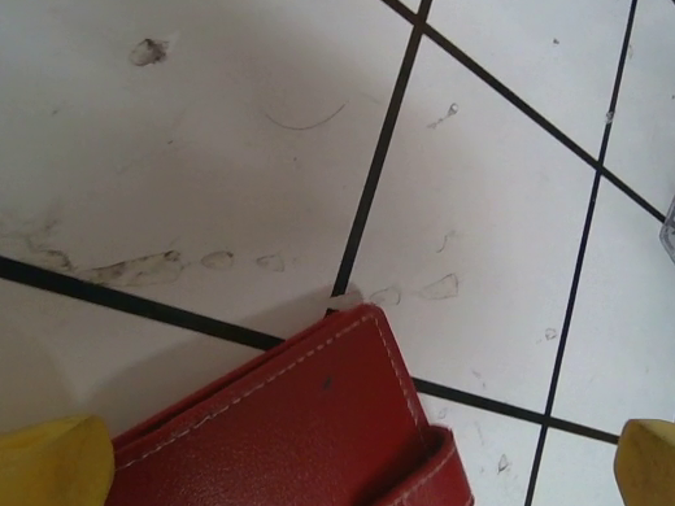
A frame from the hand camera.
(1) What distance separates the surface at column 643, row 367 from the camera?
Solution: ~0.217 m
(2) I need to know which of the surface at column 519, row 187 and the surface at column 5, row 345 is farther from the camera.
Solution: the surface at column 519, row 187
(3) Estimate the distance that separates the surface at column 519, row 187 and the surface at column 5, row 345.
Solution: ~0.151 m
